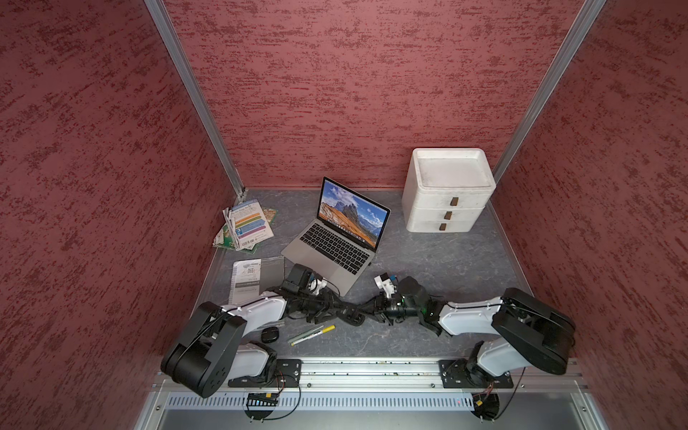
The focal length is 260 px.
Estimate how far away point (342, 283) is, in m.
0.924
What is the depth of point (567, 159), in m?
0.821
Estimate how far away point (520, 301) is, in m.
0.486
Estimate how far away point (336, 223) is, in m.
1.061
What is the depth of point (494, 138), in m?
1.061
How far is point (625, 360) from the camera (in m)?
0.641
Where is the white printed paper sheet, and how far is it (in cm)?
(245, 285), 91.6 cm
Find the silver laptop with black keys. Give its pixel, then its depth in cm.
(349, 227), 102.3 cm
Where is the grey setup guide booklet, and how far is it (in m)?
(272, 270), 0.956 m
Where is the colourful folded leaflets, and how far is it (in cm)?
(246, 224), 108.2 cm
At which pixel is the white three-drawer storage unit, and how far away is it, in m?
(444, 190), 0.896 m
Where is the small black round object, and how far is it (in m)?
(273, 332), 0.811 m
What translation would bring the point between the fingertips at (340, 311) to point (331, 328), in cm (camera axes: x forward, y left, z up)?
-1.1, 2.8, -4.7
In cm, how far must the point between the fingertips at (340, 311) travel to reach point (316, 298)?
11.4
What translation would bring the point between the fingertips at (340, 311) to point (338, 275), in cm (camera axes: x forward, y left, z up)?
11.0, 1.3, 9.1
